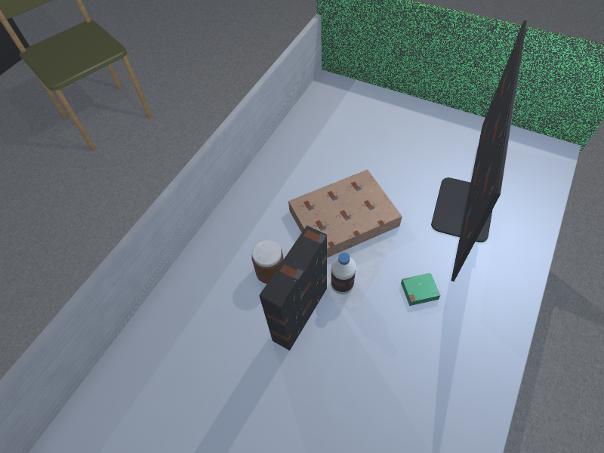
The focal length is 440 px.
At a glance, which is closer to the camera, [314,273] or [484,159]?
[314,273]

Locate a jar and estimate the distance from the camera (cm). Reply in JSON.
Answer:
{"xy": [266, 259], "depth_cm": 120.4}

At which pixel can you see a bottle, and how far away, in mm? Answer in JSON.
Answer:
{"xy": [343, 274], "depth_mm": 1169}

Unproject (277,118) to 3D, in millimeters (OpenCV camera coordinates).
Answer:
(-89, -395, 1618)

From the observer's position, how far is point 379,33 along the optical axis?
5.155 feet

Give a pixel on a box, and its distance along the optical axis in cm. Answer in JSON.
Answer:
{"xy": [346, 211], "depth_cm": 135.3}

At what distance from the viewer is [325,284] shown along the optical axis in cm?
123.5

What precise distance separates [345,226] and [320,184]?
22.5cm

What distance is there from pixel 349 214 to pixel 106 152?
179.1 centimetres

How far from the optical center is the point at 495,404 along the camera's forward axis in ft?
3.553

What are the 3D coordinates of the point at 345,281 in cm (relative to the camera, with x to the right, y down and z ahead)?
(11.7, 15.0, 119.7)

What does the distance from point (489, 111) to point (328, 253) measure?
68.1 cm

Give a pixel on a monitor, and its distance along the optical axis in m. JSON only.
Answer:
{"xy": [483, 170], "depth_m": 1.150}

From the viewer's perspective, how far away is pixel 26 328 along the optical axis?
1.974 metres

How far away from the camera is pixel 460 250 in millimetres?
1171

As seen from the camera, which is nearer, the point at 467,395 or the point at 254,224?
the point at 467,395

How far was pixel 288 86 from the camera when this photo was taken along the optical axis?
159.9 centimetres

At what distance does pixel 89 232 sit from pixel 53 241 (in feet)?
0.575

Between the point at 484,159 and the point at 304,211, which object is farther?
the point at 304,211

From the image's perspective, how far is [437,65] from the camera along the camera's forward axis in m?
1.558

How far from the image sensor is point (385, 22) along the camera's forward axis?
1.527 m
